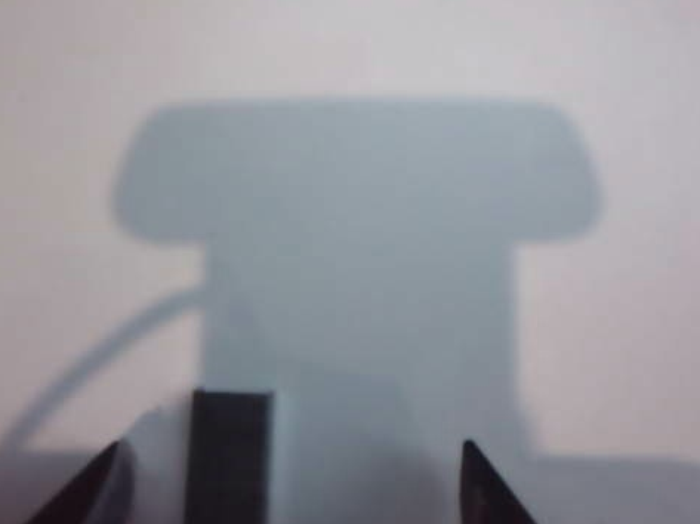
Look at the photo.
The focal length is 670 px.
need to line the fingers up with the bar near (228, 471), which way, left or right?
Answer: left
